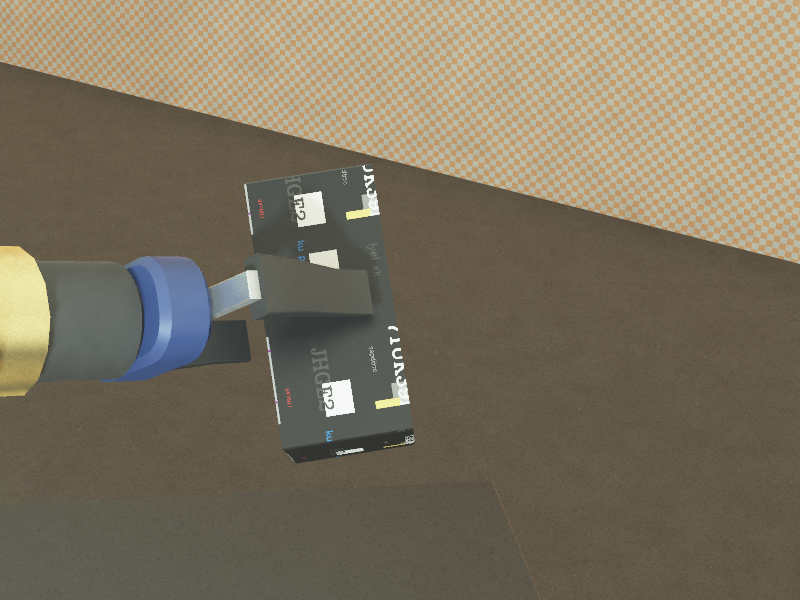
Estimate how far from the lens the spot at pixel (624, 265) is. It's roughly 3.15 m from the lens.
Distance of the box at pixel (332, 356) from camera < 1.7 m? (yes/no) Yes
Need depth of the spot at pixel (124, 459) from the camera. It's roughly 2.45 m from the lens.
